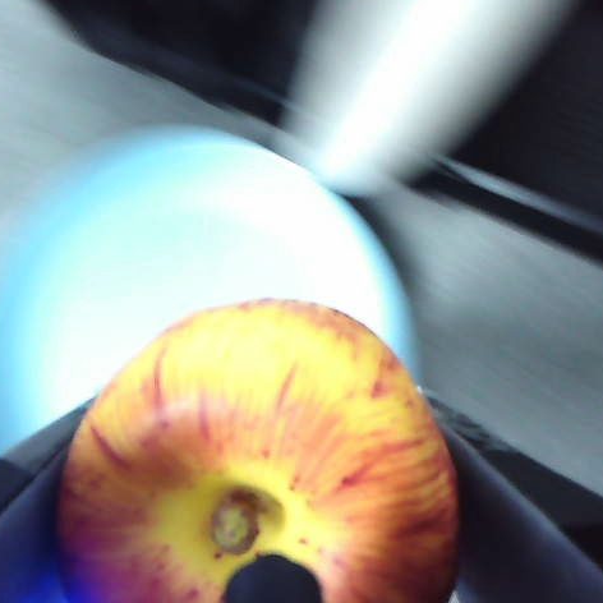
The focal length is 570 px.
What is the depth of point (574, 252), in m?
0.228
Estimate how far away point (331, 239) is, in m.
0.240
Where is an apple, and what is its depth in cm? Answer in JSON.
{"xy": [267, 429], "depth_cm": 8.6}
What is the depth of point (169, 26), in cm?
28.6
